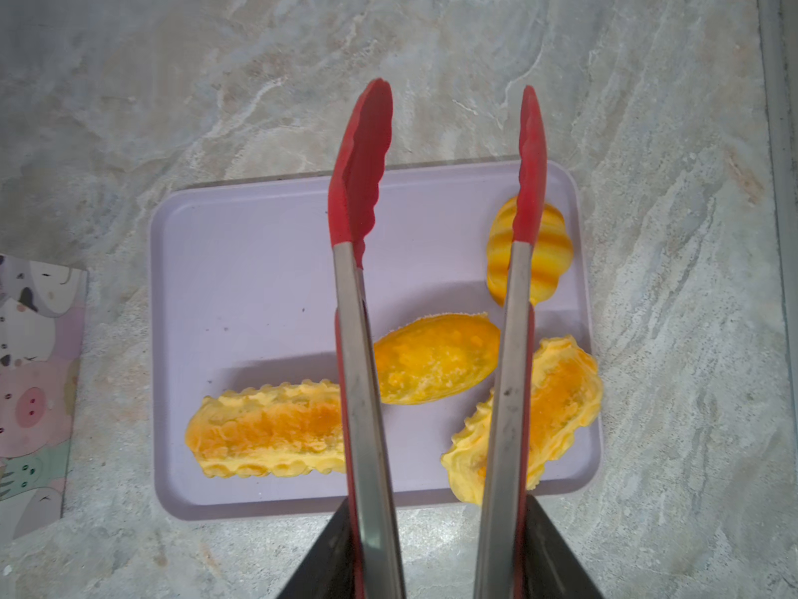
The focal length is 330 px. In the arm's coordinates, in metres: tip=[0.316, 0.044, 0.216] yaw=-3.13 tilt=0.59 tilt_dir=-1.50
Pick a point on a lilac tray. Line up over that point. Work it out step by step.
Lilac tray: pixel (246, 248)
Where the gripper would land: (442, 415)
Error right in the picture: about -0.176 m
Error up in the picture: about 0.139 m
Picture right, in the arm's axes = (cos(yaw), sin(yaw)) = (cos(-3.13), sin(-3.13)) = (-1.000, -0.012)
Picture up, in the arm's axes = (-sin(yaw), cos(yaw)) = (0.012, -1.000)
Move = error right * picture right + error up * picture up = -0.176 * (-1.000, -0.012) + 0.139 * (0.012, -1.000) = (0.178, -0.137) m
Goal = tip + move = (0.316, 0.044) + (0.178, -0.137) = (0.494, -0.093) m
Length of the move = sqrt(0.178^2 + (-0.137)^2) = 0.225 m
Already lined up (within 0.02 m)? 0.225 >= 0.02, so no
